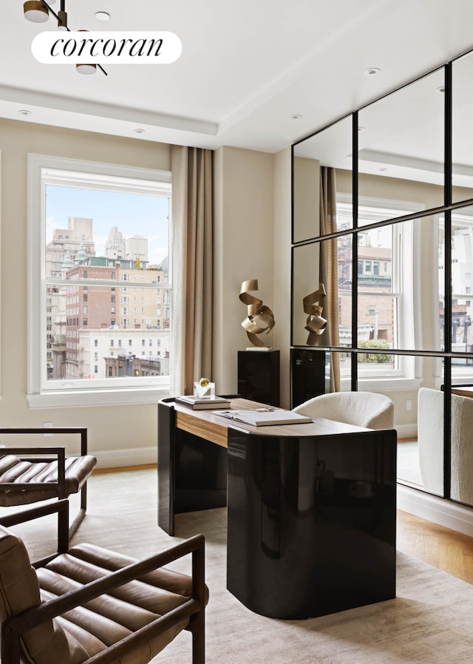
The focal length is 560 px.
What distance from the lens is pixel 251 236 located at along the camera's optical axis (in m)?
5.13

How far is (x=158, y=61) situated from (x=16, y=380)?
3.08 m

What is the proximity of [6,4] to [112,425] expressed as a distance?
3178mm

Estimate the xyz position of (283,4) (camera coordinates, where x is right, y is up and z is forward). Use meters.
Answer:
(0.25, 1.75, 3.00)

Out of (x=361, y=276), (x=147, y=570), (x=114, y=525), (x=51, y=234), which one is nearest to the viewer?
(x=147, y=570)

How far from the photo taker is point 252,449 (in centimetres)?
230

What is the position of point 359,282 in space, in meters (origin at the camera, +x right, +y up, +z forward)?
(0.90, 0.36, 4.08)

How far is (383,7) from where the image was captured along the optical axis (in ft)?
9.48

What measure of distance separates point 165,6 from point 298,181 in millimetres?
2084

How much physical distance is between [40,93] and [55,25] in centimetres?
92

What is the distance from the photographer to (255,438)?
2.29 metres

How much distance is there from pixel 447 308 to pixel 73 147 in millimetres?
3296

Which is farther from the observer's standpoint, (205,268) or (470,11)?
(205,268)

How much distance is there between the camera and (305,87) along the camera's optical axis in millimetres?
3781

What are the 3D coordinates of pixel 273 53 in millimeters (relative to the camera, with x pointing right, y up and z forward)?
(231, 1758, 3529)

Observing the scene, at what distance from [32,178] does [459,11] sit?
3.30m

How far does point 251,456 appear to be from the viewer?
2.30m

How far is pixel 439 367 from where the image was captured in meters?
3.40

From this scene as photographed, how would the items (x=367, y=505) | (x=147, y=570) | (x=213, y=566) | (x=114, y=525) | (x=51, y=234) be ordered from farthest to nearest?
(x=51, y=234)
(x=114, y=525)
(x=213, y=566)
(x=367, y=505)
(x=147, y=570)

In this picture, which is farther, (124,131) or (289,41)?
(124,131)

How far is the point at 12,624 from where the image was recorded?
4.00 ft

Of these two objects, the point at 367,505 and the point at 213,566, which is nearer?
the point at 367,505

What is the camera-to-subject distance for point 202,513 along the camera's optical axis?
11.5ft
